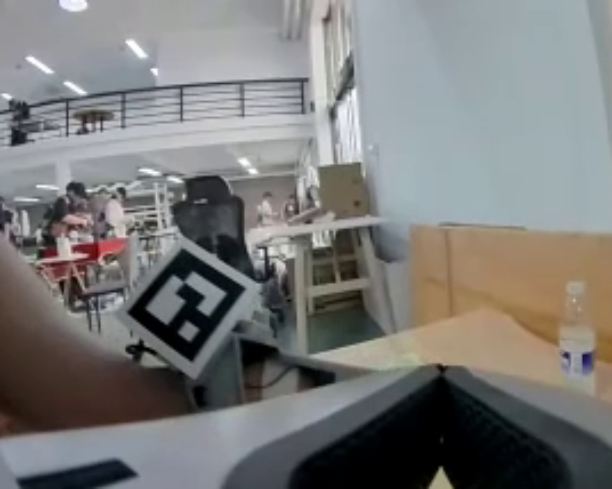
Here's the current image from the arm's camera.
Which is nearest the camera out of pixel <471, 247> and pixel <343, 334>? pixel <471, 247>
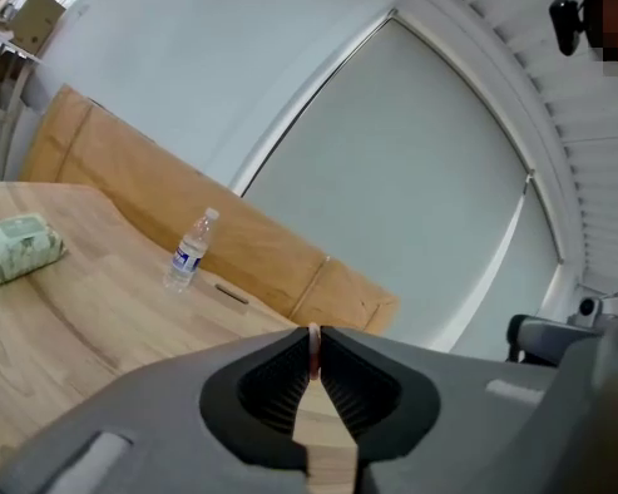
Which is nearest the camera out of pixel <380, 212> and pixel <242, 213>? pixel <242, 213>
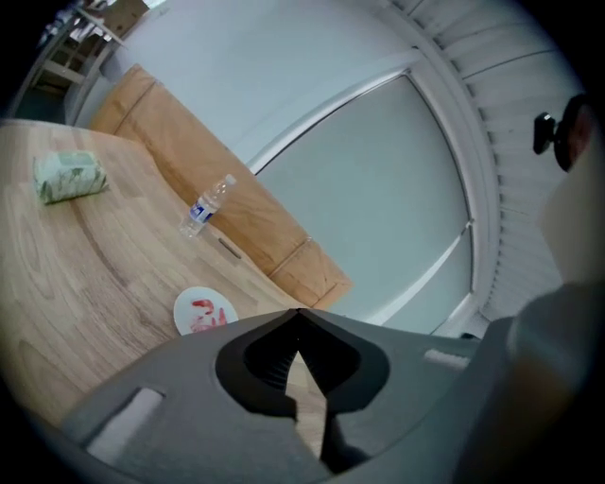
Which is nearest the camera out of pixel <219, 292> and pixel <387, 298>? pixel <219, 292>
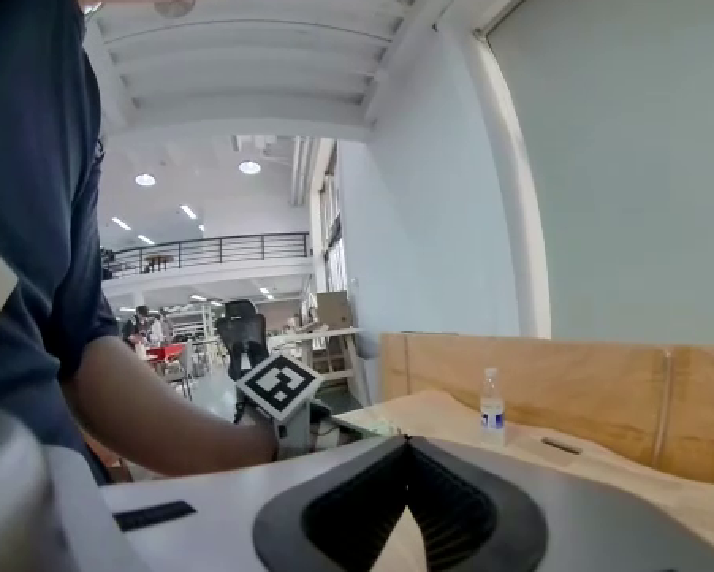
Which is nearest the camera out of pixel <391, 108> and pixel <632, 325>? pixel <632, 325>
